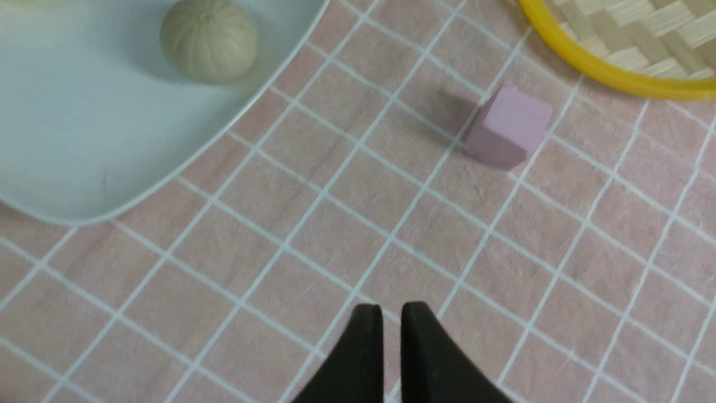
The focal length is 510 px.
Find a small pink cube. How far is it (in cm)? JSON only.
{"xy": [505, 135], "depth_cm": 29.6}
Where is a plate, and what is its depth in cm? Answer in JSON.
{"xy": [110, 123], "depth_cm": 29.8}
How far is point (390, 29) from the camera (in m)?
0.347
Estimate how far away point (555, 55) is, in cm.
36.0
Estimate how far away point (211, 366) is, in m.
0.274
